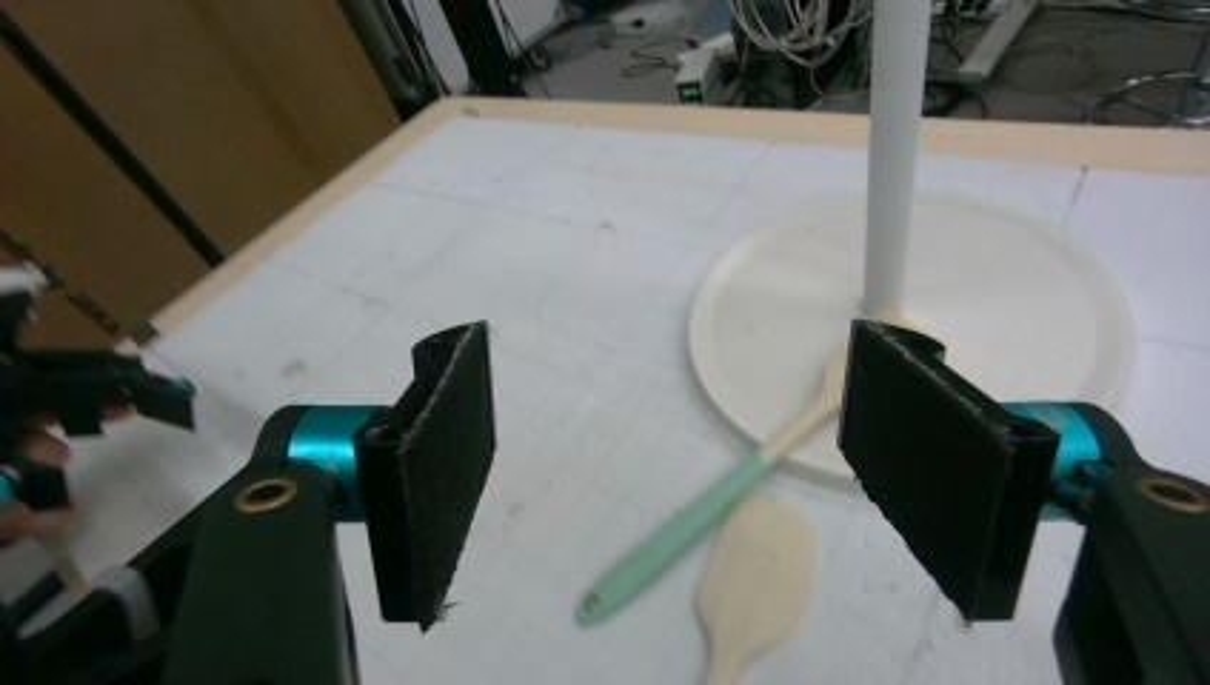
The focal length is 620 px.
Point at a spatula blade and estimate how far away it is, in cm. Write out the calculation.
Position in the image: (754, 580)
Edges: (700, 576), (801, 615)
Apparent size = sqrt((801 - 700)^2 + (615 - 576)^2) = 108 px
True size ≈ 4.2 cm
Depth = focal length * true size / apparent size = 620 * 4.2 / 108 = 24.1 cm
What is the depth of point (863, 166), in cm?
42.6
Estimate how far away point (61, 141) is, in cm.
151.2
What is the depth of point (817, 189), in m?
0.422
